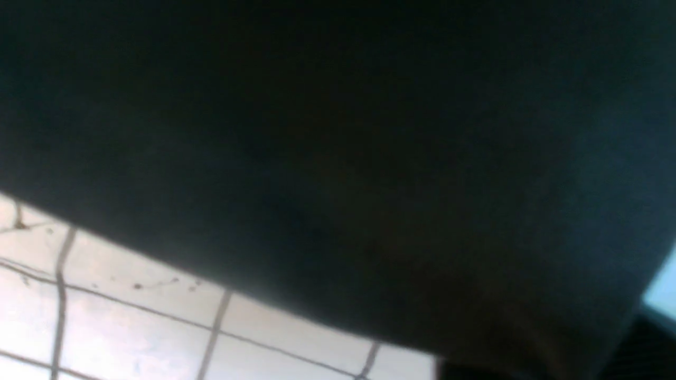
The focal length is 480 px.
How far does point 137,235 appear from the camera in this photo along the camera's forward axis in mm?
133

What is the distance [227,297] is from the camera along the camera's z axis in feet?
0.473

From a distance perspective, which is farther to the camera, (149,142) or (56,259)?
(56,259)

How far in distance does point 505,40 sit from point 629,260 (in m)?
0.067

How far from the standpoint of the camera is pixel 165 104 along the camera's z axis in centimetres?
11.7

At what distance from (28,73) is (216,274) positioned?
68 mm

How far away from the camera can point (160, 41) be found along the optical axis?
11.1cm

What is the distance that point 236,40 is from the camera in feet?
0.360

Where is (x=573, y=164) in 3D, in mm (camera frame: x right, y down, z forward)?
(55, -8, 118)

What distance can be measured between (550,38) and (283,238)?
0.081 metres

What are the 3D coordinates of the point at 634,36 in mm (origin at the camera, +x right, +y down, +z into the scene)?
(63, -36, 106)

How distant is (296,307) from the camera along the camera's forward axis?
139 mm

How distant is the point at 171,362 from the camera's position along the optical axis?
15.6cm

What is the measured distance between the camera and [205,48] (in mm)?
111

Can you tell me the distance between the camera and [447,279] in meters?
0.130

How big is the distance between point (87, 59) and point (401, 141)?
0.077 meters

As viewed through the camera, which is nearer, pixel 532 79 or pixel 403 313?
pixel 532 79

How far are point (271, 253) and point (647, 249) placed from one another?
0.099 metres

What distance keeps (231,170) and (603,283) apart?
4.01 inches

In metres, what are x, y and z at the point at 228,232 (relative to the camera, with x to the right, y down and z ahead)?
(-0.032, 0.009, 0.130)
